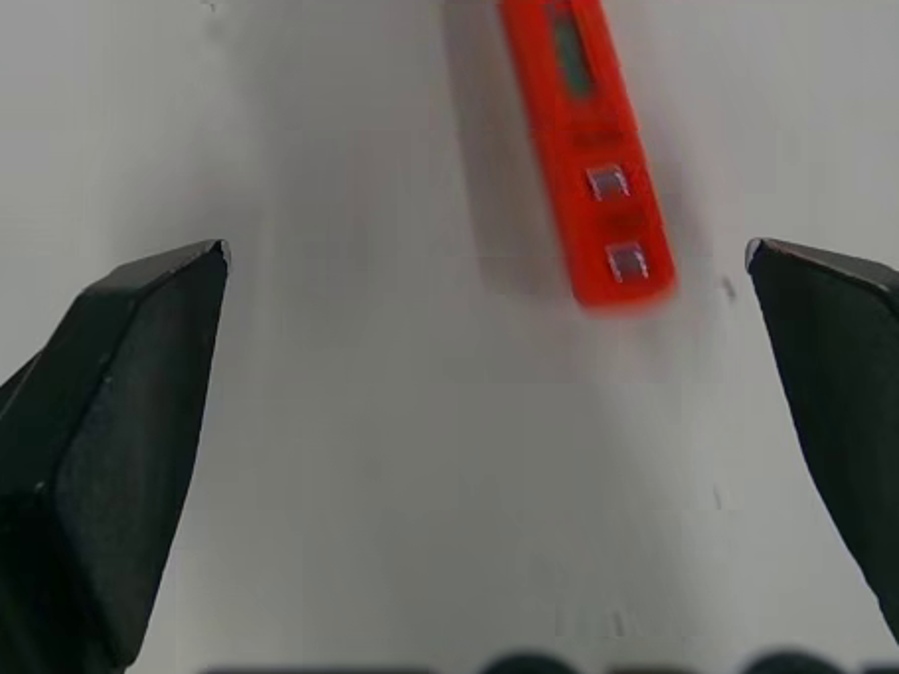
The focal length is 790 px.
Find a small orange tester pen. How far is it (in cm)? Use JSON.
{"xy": [619, 263], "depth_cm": 13.1}
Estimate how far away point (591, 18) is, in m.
0.137
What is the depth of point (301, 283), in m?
0.134
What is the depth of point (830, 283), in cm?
8.4
